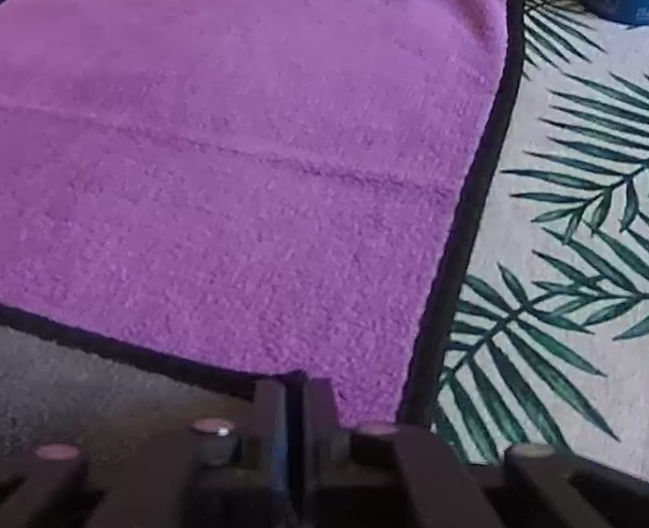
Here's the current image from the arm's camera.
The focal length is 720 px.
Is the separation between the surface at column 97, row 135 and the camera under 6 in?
no
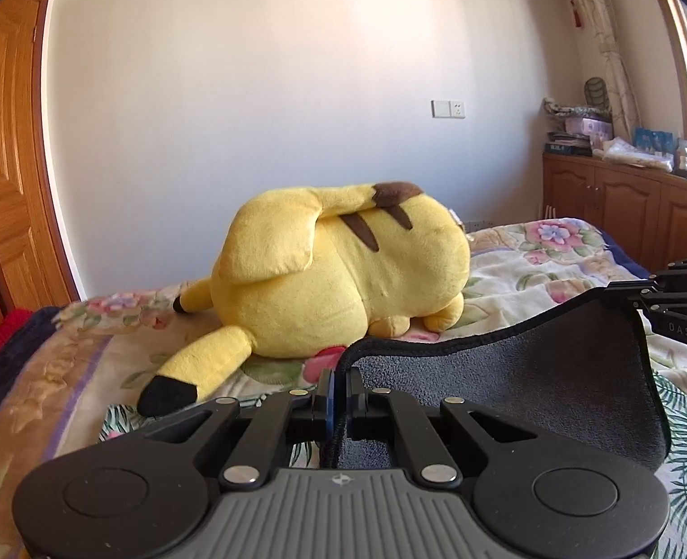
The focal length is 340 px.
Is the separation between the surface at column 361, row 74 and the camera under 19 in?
no
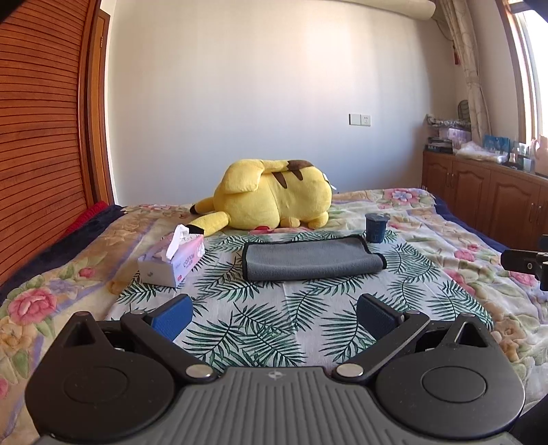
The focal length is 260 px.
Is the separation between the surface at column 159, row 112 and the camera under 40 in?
no
